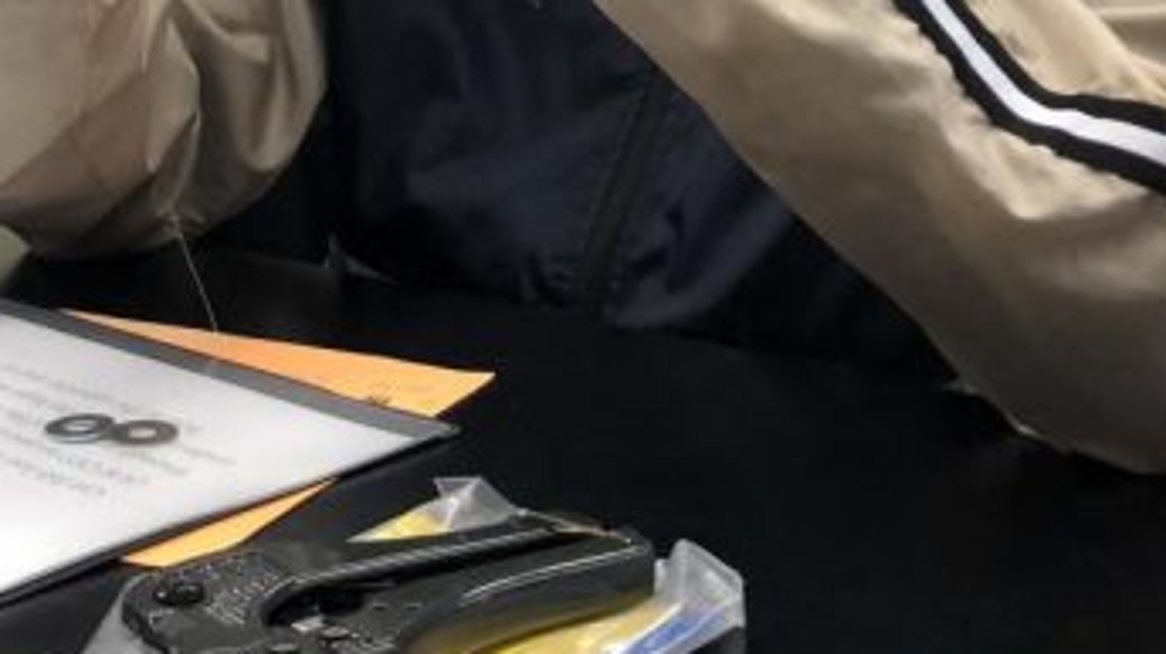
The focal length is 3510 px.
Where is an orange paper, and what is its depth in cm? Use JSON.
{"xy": [310, 371], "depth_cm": 113.6}
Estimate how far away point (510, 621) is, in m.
0.94
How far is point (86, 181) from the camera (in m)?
1.25
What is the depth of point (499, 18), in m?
1.33
